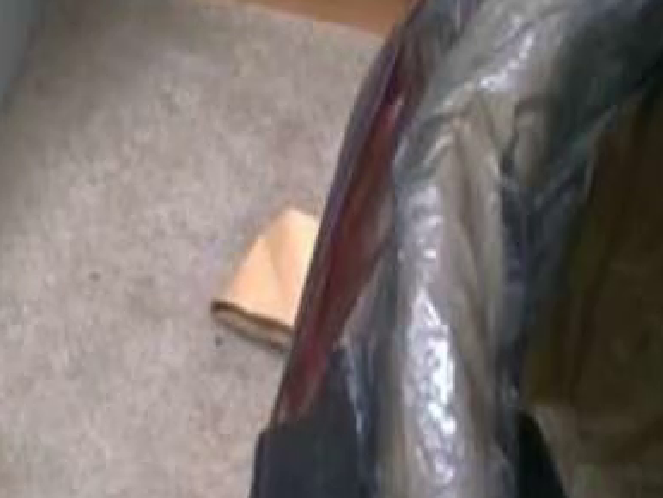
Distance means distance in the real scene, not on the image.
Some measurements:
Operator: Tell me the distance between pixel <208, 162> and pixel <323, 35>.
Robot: 0.253 metres
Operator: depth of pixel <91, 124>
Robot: 0.880 metres
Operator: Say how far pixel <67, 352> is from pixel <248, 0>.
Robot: 0.505 metres
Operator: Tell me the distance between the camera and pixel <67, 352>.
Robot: 0.680 metres
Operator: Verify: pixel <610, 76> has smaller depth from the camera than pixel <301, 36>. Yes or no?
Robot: yes
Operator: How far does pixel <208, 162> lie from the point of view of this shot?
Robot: 0.861 metres
